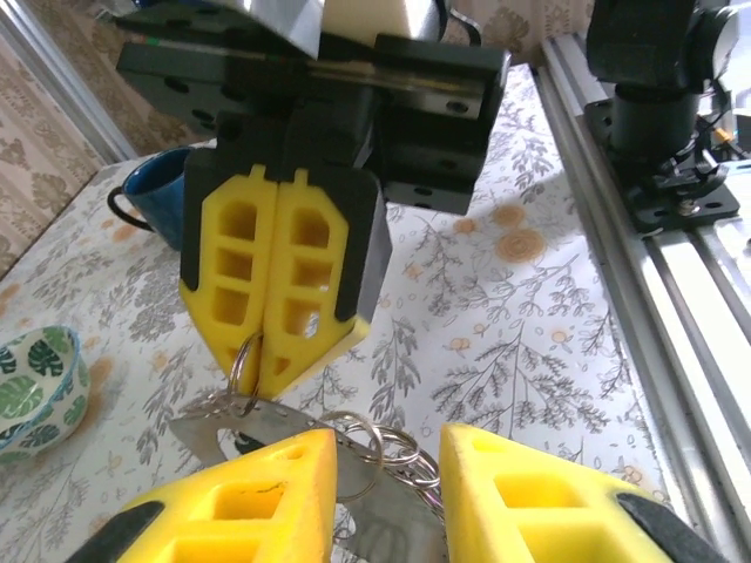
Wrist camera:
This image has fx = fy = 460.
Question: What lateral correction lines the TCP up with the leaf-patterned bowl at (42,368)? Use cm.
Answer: left by 30.3 centimetres

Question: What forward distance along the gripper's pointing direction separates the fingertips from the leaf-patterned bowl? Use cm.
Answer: 25.9 centimetres

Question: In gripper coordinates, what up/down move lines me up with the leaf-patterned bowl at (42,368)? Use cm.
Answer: down by 17.4 centimetres

